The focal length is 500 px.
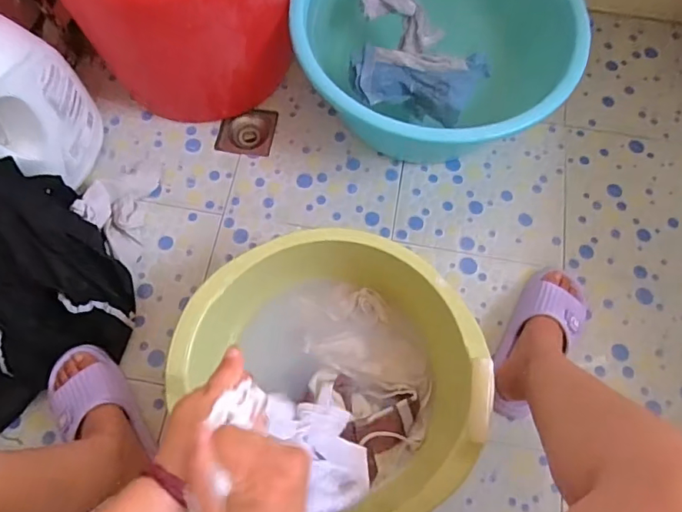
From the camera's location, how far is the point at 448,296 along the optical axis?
0.658 m

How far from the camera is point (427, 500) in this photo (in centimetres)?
57.2

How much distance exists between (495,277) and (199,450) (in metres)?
0.648

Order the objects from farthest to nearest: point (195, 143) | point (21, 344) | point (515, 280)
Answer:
point (195, 143)
point (515, 280)
point (21, 344)

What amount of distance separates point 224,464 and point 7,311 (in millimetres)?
584

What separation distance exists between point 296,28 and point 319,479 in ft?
2.134

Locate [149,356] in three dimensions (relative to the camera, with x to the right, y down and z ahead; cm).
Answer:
(-30.2, 15.8, 79.2)

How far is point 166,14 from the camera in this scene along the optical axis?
27.31 inches

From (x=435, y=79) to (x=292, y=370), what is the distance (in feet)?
1.625

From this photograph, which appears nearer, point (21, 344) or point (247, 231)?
point (21, 344)

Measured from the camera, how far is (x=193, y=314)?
635 millimetres

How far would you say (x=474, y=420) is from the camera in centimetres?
59.0

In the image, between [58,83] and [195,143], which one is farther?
[195,143]

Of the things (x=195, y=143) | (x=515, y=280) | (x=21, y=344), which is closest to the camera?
(x=21, y=344)

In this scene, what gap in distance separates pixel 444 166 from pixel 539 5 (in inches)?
11.32

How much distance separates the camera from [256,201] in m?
0.886

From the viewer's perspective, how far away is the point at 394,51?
2.622 ft

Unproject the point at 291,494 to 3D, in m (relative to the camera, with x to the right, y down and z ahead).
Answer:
(-0.030, 0.144, 0.304)

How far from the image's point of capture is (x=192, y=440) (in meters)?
0.306

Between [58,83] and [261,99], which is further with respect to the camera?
[261,99]

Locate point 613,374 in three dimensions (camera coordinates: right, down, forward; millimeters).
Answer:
(435, 189, 796)

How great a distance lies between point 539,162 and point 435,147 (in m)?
0.200

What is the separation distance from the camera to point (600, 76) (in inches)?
38.53
